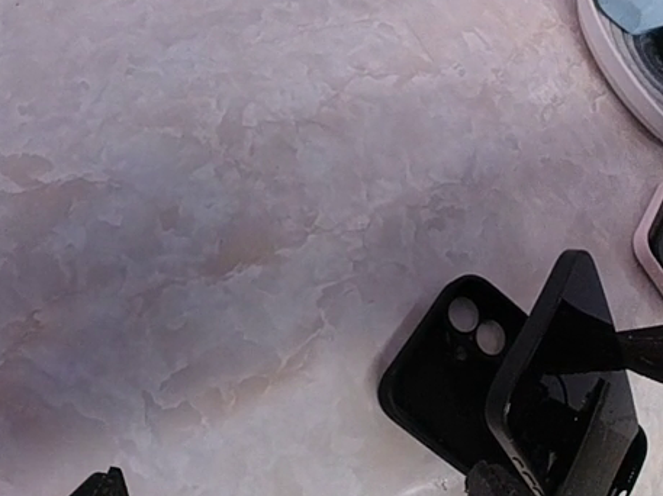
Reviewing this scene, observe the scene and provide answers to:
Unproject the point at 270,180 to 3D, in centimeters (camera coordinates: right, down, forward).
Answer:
(-2.7, -3.0, 22.6)

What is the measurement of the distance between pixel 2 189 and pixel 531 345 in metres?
0.216

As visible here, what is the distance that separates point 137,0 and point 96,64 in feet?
0.158

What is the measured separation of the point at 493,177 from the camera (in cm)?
26.3

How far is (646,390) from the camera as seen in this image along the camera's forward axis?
25.2 cm

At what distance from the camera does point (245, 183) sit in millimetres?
222

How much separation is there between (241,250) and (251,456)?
0.085 m

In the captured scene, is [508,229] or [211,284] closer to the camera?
[211,284]

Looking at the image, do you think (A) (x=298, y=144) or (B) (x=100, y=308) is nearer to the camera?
(B) (x=100, y=308)

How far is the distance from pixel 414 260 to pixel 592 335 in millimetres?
91

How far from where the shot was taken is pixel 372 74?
0.262 meters

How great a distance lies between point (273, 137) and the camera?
0.766 feet

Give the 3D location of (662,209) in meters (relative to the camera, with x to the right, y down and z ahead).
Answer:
(0.214, -0.024, 0.284)

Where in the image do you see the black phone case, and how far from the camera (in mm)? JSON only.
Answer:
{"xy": [451, 383], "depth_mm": 213}

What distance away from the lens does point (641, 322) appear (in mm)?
265

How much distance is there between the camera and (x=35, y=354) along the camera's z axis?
17.5 cm

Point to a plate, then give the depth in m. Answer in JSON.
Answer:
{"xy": [637, 79], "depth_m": 0.323}

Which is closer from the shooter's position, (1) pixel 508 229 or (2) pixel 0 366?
(2) pixel 0 366

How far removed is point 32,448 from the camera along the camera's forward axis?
0.164 metres
